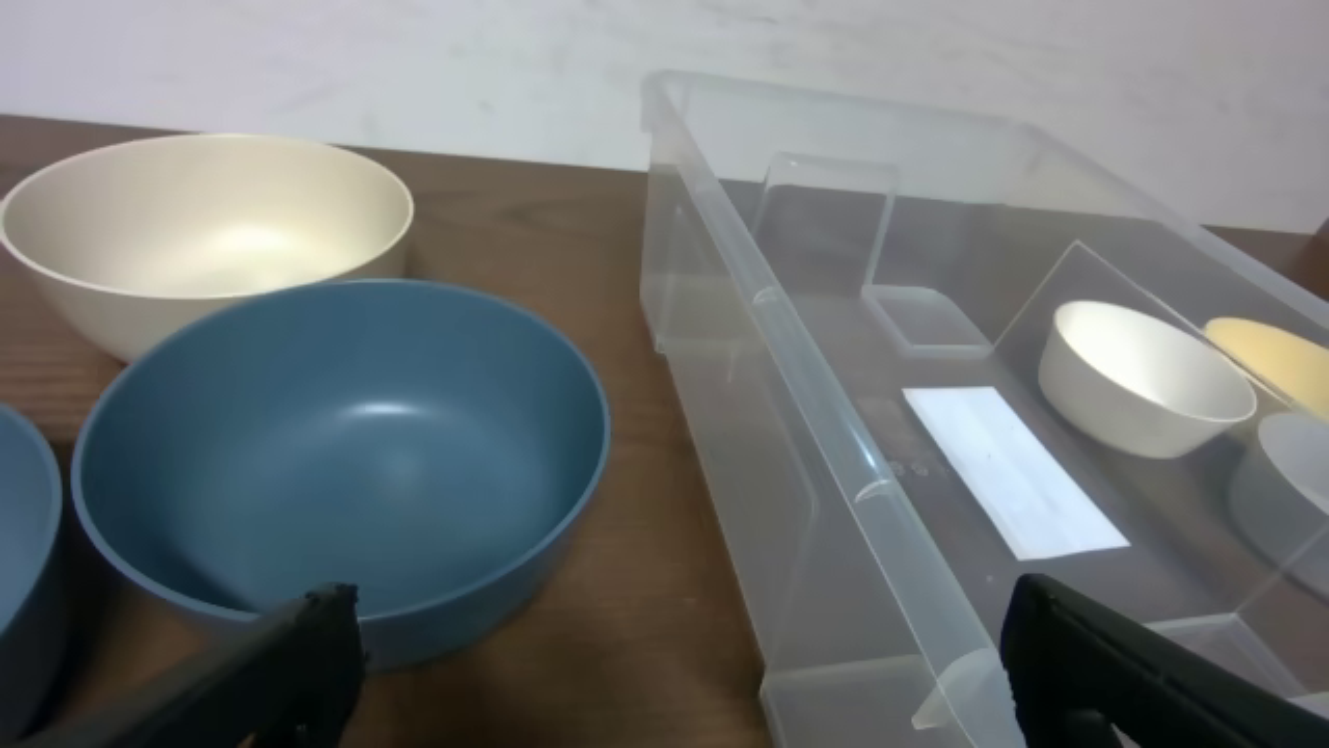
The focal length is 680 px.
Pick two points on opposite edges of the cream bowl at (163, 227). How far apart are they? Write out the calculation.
Actual size ≈ 16.3 cm
Edge pixels: (36, 279), (385, 168)
Apparent size = √((385 - 36)² + (279 - 168)²) = 366 px
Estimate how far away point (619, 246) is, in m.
0.492
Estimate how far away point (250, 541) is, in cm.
25.6
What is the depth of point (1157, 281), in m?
0.345
